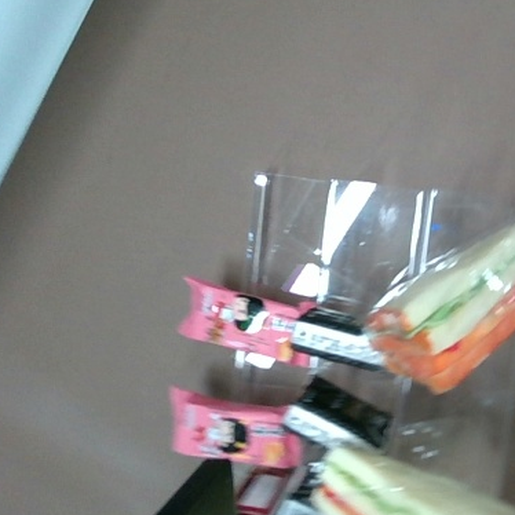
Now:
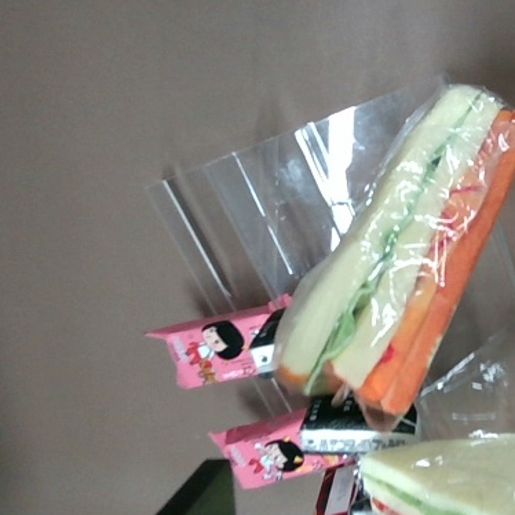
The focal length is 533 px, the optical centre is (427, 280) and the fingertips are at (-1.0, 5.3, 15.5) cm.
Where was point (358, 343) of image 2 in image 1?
[445, 328]
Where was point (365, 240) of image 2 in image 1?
[470, 272]
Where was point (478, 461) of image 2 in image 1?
[434, 484]
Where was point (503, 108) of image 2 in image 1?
out of view
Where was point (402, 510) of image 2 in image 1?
[352, 500]
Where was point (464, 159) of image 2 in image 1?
out of view
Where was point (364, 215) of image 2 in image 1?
[470, 258]
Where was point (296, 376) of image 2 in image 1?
[407, 324]
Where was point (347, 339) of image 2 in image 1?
[443, 320]
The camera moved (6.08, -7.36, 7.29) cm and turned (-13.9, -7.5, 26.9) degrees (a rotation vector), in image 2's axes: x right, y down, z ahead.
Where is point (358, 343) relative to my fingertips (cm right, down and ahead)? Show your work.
Same point in image 1: (445, 328)
Lens distortion: small
With the camera's turn undone = (445, 328) rotated by (13.9, 7.5, -26.9) degrees = (504, 172)
Parallax in y = 172 − 343 = -171 px
Pixels from centre = 172 − 280 = -108 px
Depth = (focal length × move down − pixels from centre × move ahead) / parallax = (533 × (-7.36) − (-108) × 7.29) / (-171) = (-3922.88 − (-787.32)) / (-171) = -3135.56 / (-171) = 18.3 cm
Right of the camera = (x − centre x) × depth / focal length = (358 − 427) × 18.3 / 533 = -2.4 cm
Down from the camera = (y − centre y) × depth / focal length = (343 − 280) × 18.3 / 533 = 2.2 cm
From the fingertips = (right, down, depth) − fingertips = (-2.4, 2.2, 18.3) − (-1.0, 5.3, 15.5) = (-1.4, -3.1, 2.8) cm
Would closing now pinch that exact spot? no
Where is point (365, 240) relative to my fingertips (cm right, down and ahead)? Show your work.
Same point in image 1: (470, 272)
Lens distortion: small
With the camera's turn undone = (470, 272) rotated by (13.9, 7.5, -26.9) degrees = (502, 106)
Parallax in x = 502 − 365 = 137 px
Pixels from centre = 502 − 427 = 75 px
Depth = (focal length × move right − pixels from centre × move ahead) / parallax = (533 × 6.08 − 75 × 7.29) / 137 = (3240.64 − 546.75) / 137 = 2693.89 / 137 = 19.7 cm
Right of the camera = (x − centre x) × depth / focal length = (365 − 427) × 19.7 / 533 = -2.3 cm
Down from the camera = (y − centre y) × depth / focal length = (240 − 280) × 19.7 / 533 = -1.5 cm
From the fingertips = (right, down, depth) − fingertips = (-2.3, -1.5, 19.7) − (-1.0, 5.3, 15.5) = (-1.3, -6.8, 4.2) cm
Would closing now pinch that exact spot? no
